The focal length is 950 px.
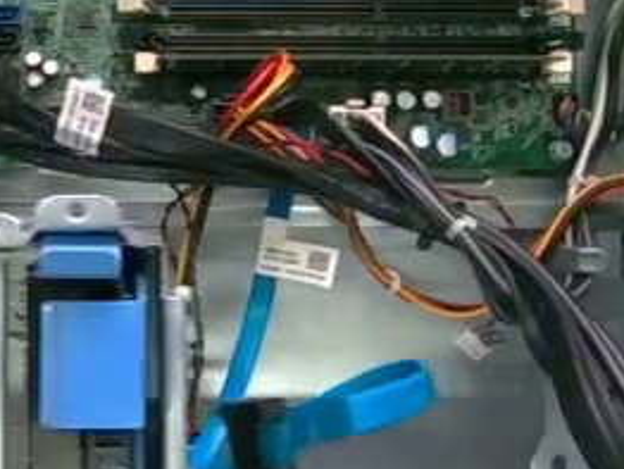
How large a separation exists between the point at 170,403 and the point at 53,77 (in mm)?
158

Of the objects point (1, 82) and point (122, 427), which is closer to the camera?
point (122, 427)

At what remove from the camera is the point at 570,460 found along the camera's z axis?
31.2 centimetres

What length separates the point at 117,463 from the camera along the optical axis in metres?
0.197

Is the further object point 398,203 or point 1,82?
point 398,203

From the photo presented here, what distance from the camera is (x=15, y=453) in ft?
0.635

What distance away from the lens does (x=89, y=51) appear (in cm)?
32.2

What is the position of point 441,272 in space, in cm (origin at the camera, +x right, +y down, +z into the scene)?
(4.6, 1.3, 35.7)

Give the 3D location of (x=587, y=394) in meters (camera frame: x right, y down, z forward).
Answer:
(0.067, 0.039, 0.251)

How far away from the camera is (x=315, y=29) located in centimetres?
32.8

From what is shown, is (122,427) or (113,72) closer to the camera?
(122,427)

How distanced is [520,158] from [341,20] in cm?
8.2

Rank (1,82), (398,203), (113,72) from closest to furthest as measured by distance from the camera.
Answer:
1. (1,82)
2. (398,203)
3. (113,72)

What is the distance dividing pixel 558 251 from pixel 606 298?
0.021 metres

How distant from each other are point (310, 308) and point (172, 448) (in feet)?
0.513

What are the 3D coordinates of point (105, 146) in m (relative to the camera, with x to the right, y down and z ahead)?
(-0.057, -0.025, 0.258)

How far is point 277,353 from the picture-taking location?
354 millimetres

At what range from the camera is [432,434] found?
1.199 feet

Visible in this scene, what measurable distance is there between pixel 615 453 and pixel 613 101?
0.152 meters

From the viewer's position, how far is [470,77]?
1.131 ft

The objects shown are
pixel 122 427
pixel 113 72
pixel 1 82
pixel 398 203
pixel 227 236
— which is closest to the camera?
pixel 122 427

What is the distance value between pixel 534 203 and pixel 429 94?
0.201 ft

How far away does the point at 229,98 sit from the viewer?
0.309 metres
